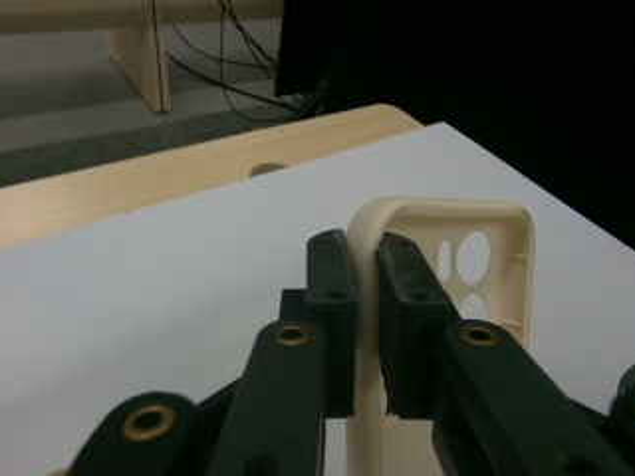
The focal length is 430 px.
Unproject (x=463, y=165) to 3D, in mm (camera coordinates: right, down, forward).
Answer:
(165, -82, 485)

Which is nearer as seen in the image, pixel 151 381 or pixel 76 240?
pixel 151 381

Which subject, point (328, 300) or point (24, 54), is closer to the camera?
point (328, 300)

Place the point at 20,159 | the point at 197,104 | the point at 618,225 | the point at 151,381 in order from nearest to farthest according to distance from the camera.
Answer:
the point at 151,381
the point at 618,225
the point at 20,159
the point at 197,104

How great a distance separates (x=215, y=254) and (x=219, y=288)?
1.34 inches

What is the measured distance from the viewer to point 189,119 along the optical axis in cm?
167.6

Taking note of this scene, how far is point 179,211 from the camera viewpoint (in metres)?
0.36

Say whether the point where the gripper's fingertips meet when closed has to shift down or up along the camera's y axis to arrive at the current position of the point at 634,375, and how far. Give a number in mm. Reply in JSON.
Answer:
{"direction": "down", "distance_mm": 43}

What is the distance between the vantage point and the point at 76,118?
1572 millimetres

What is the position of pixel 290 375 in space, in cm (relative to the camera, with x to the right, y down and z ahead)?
(-0.4, 2.0, 6.1)

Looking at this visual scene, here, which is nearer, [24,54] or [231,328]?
[231,328]

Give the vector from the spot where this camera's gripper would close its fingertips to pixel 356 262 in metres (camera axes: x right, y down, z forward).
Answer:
(-0.001, -0.002, -0.008)

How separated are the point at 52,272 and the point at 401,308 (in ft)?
0.98

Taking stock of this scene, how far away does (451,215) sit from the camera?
0.486 feet

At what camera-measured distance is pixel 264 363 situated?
6.4cm

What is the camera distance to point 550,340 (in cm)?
32.6

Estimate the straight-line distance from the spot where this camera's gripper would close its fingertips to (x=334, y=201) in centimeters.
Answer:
29.5

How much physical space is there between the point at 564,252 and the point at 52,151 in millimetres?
1533

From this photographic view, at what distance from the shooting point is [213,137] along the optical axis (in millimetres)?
1611

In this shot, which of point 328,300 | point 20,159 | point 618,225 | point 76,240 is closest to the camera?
point 328,300

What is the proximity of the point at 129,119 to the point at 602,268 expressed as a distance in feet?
5.33

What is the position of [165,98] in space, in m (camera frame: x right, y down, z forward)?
(-0.581, -0.535, 1.650)

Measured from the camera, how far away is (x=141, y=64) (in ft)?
5.34

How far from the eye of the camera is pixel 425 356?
78mm

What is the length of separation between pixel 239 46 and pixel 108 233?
205.8 cm

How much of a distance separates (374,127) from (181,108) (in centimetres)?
137.7

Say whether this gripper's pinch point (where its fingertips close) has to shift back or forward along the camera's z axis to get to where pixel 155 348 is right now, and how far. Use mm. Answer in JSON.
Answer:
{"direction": "forward", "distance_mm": 159}
